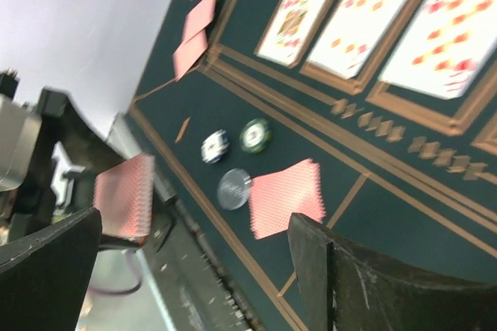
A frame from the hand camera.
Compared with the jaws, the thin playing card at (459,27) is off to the right.
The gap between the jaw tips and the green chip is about 26 centimeters.
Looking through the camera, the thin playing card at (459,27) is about 24 centimeters away.
